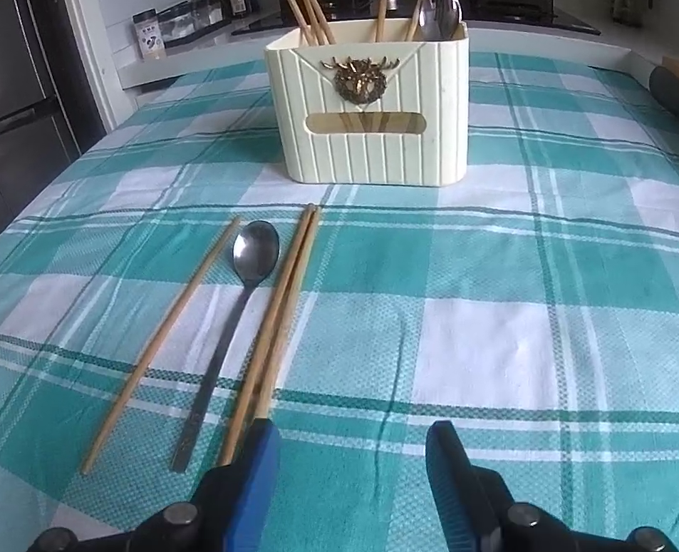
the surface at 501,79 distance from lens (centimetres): 57.1
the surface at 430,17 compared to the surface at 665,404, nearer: surface at 665,404
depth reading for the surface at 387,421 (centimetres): 20.4
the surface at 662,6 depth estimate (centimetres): 70.6
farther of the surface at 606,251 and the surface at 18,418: surface at 606,251
